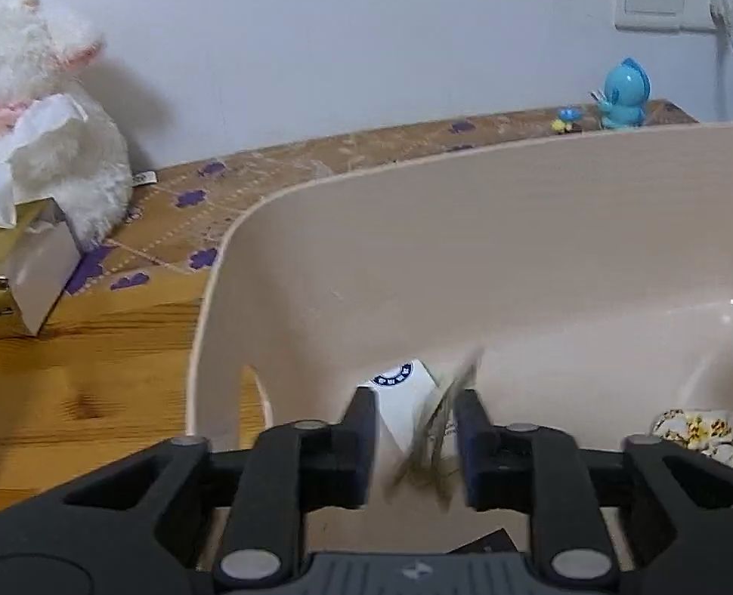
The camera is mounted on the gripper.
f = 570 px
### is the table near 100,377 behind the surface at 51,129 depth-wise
No.

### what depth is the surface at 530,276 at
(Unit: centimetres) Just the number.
27.6

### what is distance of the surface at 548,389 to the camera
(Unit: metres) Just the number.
0.274

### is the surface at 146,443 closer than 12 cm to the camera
No.

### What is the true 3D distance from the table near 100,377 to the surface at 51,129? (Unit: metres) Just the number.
0.203

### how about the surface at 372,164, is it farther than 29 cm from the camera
Yes.

